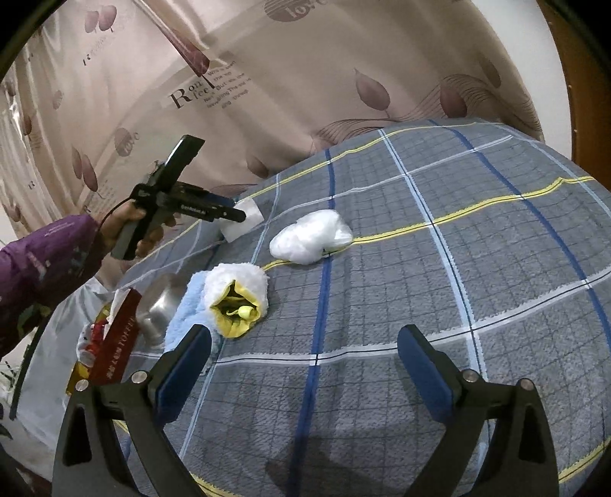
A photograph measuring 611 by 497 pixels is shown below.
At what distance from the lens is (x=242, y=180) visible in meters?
0.48

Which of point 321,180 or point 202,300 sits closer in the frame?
point 202,300

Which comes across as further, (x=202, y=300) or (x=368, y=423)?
(x=202, y=300)

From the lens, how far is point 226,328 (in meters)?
0.19

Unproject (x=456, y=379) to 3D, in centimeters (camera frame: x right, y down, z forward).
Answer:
(5.1, 4.0, 6.0)

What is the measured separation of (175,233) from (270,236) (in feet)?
1.34

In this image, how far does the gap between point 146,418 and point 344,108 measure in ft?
1.53

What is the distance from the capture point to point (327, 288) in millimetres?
194

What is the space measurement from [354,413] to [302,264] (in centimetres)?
14.3

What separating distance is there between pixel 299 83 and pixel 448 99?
28.3 centimetres

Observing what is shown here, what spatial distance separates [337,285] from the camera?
190 millimetres

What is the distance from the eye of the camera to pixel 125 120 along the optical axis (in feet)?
1.21

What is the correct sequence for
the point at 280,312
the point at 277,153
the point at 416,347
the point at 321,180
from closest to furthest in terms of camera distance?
the point at 416,347 → the point at 280,312 → the point at 321,180 → the point at 277,153

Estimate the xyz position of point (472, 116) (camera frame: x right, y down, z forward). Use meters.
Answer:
(0.328, -0.278, 0.306)

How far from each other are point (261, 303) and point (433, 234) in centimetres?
15.5

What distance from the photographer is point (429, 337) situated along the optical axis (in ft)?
0.40

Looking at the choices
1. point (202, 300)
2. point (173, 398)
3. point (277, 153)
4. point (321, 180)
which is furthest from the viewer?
point (277, 153)

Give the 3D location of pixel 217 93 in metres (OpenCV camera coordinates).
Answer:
(-0.147, -0.280, 0.306)

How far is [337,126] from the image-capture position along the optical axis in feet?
1.27

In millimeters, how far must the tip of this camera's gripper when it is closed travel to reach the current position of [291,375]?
47

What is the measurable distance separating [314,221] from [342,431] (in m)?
0.17

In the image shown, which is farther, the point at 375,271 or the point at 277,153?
the point at 277,153

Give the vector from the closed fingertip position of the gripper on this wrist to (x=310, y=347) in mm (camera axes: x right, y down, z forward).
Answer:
(3, 25, 28)

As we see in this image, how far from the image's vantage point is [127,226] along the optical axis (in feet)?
0.84

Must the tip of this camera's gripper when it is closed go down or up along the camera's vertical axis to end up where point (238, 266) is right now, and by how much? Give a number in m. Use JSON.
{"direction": "up", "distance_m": 0.030}

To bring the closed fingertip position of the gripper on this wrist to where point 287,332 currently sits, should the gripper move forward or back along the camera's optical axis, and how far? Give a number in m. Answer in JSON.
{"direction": "forward", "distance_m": 0.048}

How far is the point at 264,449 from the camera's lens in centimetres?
10.9
